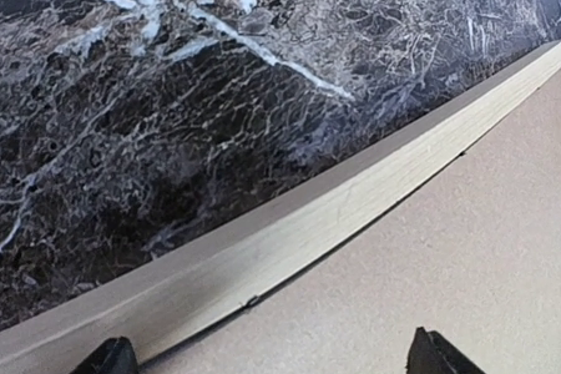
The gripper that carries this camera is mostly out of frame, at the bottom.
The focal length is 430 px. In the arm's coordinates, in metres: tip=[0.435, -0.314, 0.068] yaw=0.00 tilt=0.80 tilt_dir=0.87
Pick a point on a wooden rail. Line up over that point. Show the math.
Wooden rail: pixel (287, 232)
Going straight down, the gripper lands at: (212, 328)
Gap right in the picture ≈ 0.021 m
Gap up in the picture ≈ 0.029 m
Picture right, in the arm's axes = (cos(yaw), sin(yaw)) = (cos(0.00), sin(0.00)) = (1.000, 0.000)
Picture up, in the arm's axes = (-sin(yaw), cos(yaw)) = (0.000, 1.000)
Move = gap right * picture right + gap up * picture up = 0.021 * (1.000, 0.000) + 0.029 * (0.000, 1.000) = (0.021, 0.029) m
Goal = tip + move = (0.435, -0.314) + (0.021, 0.029) = (0.456, -0.285) m
Distance to move = sqrt(0.021^2 + 0.029^2) = 0.036 m
Lined up to begin with (within 0.02 m)? 0.036 >= 0.02, so no
